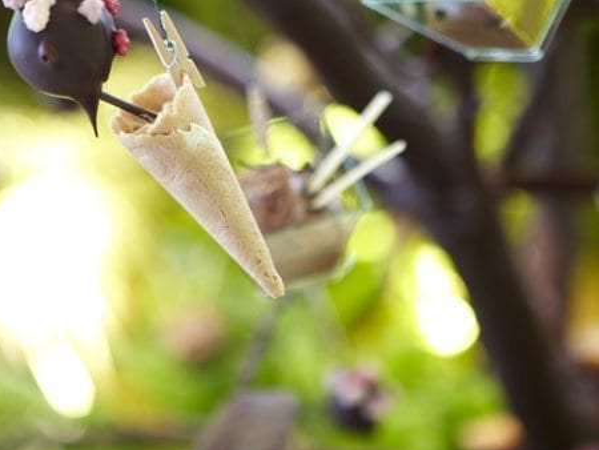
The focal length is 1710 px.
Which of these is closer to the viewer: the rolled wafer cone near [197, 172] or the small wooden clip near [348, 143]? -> rolled wafer cone
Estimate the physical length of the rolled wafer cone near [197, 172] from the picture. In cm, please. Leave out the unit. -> 7.0
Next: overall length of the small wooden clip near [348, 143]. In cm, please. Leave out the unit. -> 4.7
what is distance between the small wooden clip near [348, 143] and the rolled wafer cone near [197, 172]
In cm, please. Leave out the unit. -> 15.8
